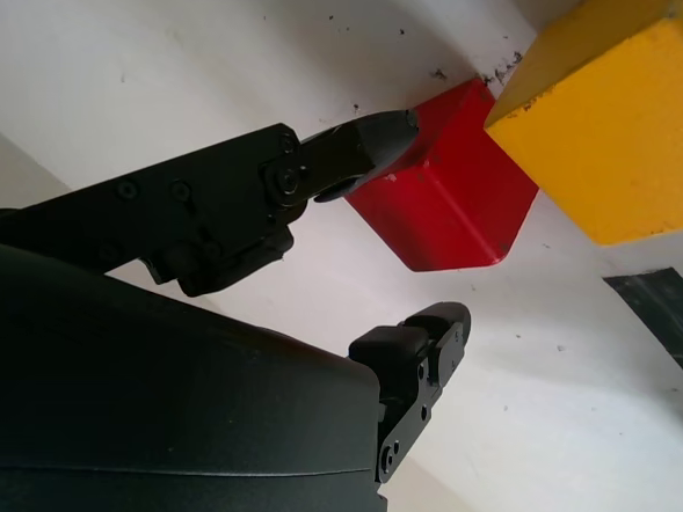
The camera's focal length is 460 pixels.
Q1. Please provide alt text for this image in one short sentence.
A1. A black robotic gripper is positioned near a red block and a yellow block on a whitish surface.

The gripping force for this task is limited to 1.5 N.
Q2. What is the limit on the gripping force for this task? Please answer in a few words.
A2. 1.5 N

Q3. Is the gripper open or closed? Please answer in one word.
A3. Open

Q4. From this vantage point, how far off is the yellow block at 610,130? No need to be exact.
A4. 0.10 m

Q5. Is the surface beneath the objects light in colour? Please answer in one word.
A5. Yes

